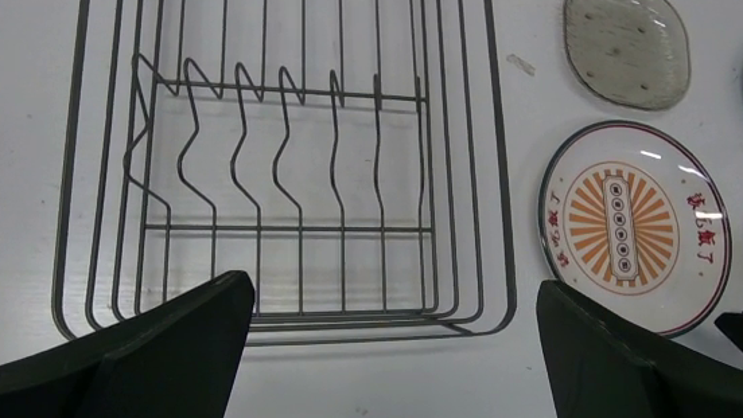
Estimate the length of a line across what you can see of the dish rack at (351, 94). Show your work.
Actual size ≈ 34.5 cm
Opposite edges: (67, 122), (502, 122)
Apparent size = 502 − 67 = 435 px
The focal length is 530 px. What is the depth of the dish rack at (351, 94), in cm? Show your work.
Depth = focal length × actual size / apparent size = 530 × 34.5 / 435 = 42.0 cm
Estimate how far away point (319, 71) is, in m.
0.440
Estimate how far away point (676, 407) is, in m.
0.071
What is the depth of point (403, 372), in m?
0.403
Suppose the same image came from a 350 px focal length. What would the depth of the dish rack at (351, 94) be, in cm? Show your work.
Depth = focal length × actual size / apparent size = 350 × 34.5 / 435 = 27.8 cm
